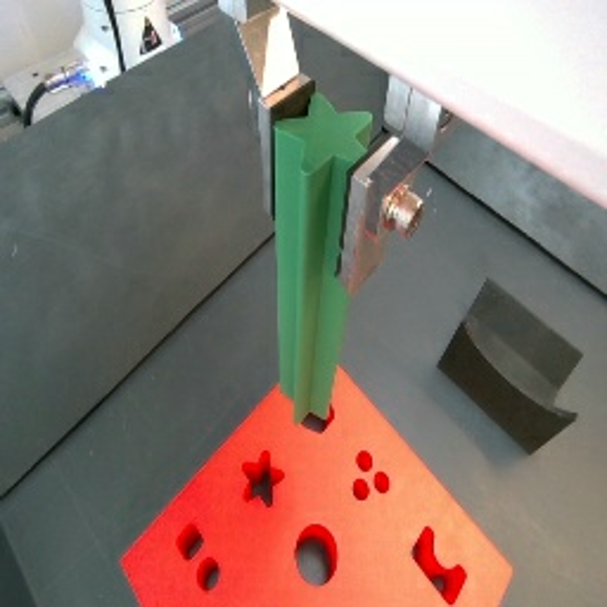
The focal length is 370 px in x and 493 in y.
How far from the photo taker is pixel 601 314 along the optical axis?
486mm

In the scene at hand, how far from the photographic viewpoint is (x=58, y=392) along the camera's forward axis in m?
0.37

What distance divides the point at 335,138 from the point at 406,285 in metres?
0.39

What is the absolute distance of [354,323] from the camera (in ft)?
1.52

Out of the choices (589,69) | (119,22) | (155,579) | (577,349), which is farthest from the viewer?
(119,22)

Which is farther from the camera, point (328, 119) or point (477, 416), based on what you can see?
point (477, 416)

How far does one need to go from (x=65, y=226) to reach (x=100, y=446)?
0.562 feet

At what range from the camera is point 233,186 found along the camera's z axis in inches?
18.45

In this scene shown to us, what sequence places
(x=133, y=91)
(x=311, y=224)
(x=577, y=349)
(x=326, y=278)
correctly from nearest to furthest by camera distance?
(x=311, y=224) < (x=326, y=278) < (x=133, y=91) < (x=577, y=349)

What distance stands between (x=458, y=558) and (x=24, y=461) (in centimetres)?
40.6

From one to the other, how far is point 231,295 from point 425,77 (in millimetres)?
412

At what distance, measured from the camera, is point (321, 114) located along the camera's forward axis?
134 mm

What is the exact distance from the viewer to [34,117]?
0.55 meters

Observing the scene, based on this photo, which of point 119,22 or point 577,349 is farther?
point 119,22

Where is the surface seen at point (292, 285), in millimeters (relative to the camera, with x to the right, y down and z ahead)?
(-2, -7, 168)

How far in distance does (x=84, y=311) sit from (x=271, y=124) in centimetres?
33.0

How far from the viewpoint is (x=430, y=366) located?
44.1 centimetres

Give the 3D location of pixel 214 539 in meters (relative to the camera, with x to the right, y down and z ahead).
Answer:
(-0.068, 0.145, 0.305)

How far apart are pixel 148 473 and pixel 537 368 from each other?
45.0 cm

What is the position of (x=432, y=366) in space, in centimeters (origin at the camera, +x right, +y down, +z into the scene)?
(16.2, 5.4, 44.1)

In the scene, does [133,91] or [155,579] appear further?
[133,91]

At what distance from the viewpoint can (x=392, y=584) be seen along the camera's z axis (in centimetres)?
29.6

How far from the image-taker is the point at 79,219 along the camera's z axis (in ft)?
1.21
